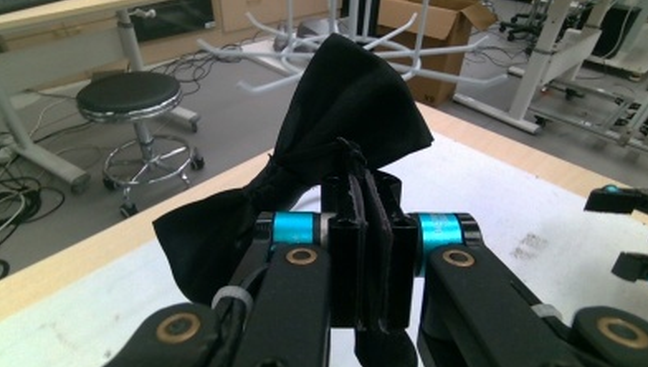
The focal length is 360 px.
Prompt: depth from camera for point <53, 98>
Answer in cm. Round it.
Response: 198 cm.

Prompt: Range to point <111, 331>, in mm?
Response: 301 mm.

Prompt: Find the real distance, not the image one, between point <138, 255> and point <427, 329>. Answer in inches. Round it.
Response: 14 in.

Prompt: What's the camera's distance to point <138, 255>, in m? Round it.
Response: 0.36 m.

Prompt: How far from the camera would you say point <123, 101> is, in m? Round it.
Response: 1.08 m.

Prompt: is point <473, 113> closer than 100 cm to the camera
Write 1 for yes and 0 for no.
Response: 0

